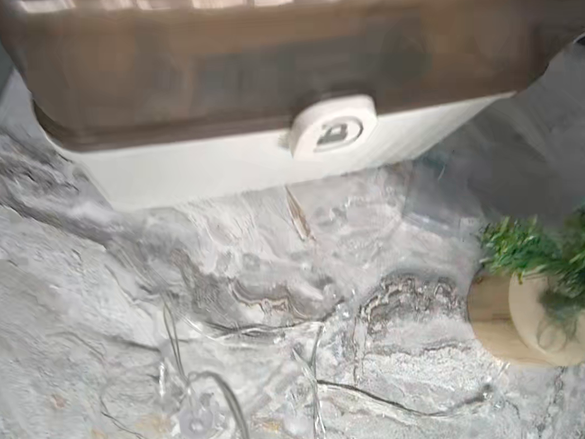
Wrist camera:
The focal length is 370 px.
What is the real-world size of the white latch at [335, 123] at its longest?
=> Around 0.051 m, longest side.
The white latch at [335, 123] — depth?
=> About 0.212 m.
